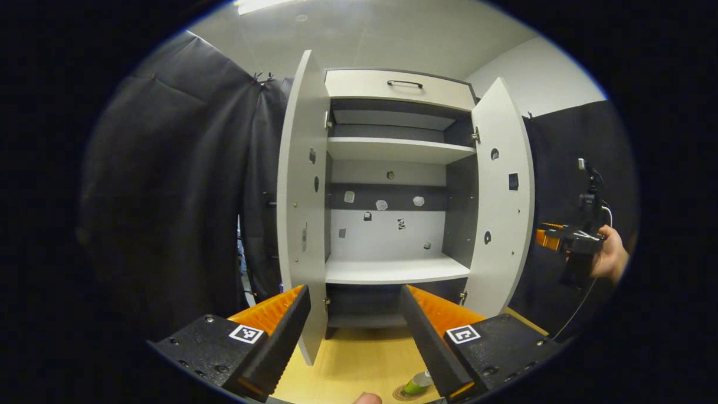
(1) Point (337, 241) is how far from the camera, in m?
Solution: 0.734 meters.
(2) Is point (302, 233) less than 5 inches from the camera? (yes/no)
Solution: No.
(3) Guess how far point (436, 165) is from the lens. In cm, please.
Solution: 75.5 centimeters.
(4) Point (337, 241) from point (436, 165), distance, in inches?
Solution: 21.8 inches.
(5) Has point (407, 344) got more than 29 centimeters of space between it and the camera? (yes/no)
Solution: Yes.
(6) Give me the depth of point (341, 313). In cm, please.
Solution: 54.3 centimeters.
